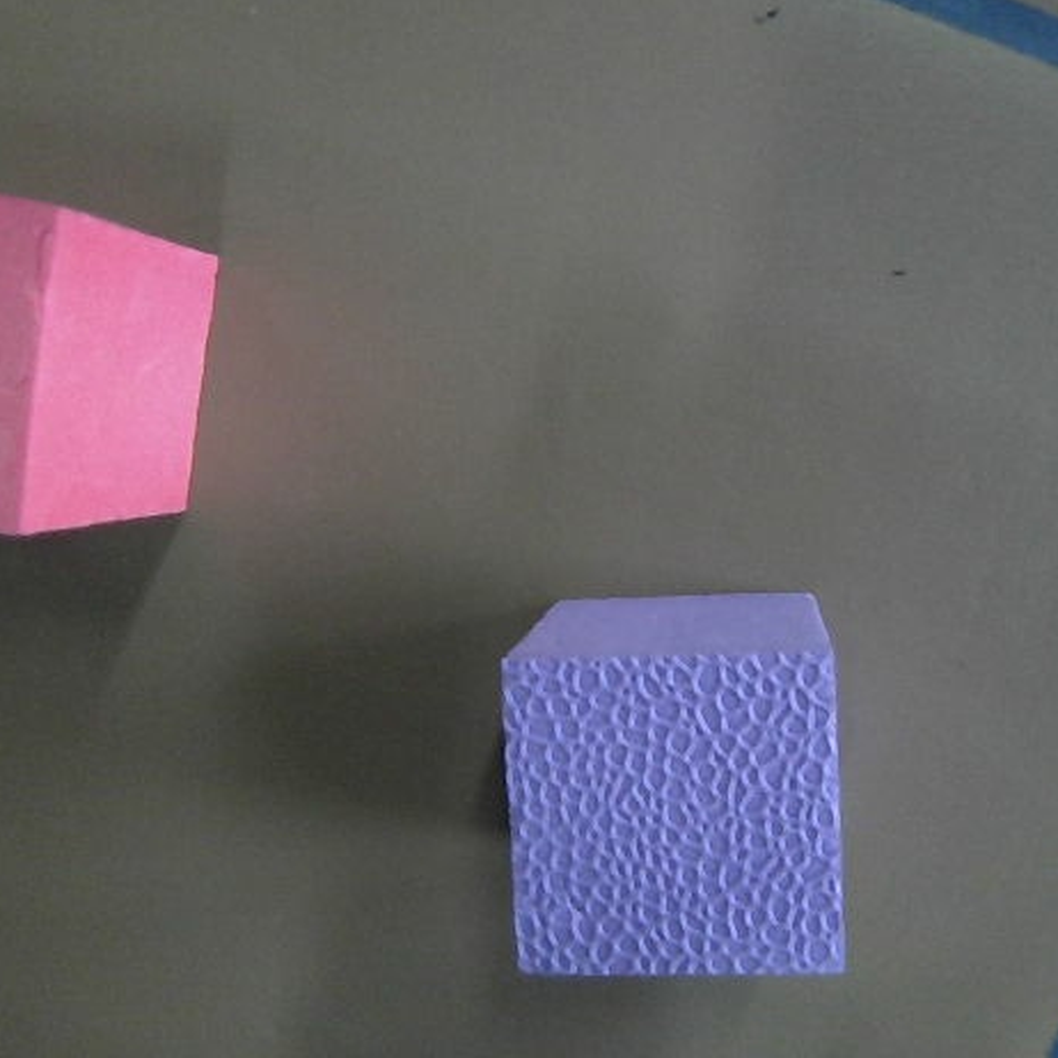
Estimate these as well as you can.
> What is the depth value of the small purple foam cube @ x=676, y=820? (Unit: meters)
0.197 m
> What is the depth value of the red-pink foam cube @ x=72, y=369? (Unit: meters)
0.205 m
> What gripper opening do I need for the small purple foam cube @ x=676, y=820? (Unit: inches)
2.4 in
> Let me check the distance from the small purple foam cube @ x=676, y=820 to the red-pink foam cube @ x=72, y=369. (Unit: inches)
5.7 in
